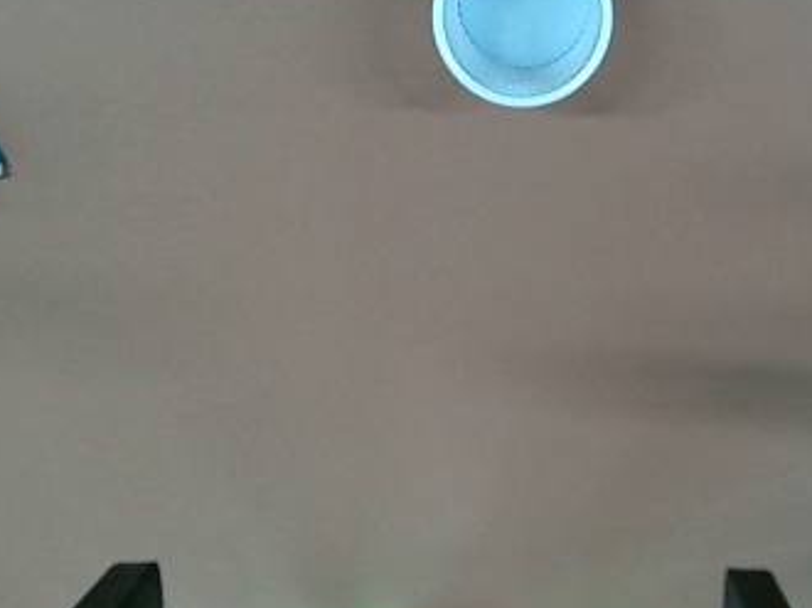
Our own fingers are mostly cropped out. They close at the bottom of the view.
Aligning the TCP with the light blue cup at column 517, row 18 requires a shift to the right.
